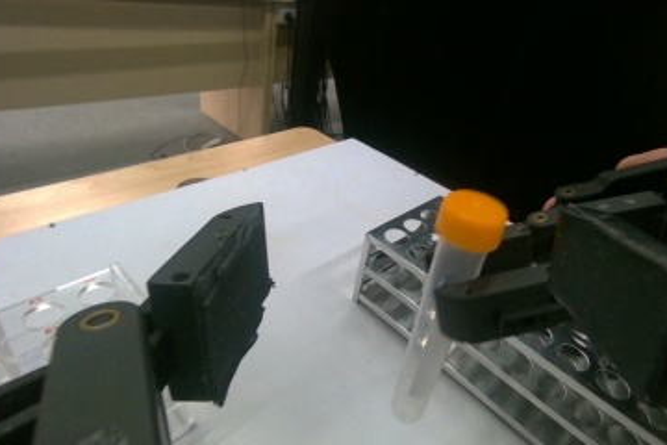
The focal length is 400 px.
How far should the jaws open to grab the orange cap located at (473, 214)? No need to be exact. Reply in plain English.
I'd put it at 20 mm.
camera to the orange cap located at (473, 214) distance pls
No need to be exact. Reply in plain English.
122 mm, roughly.
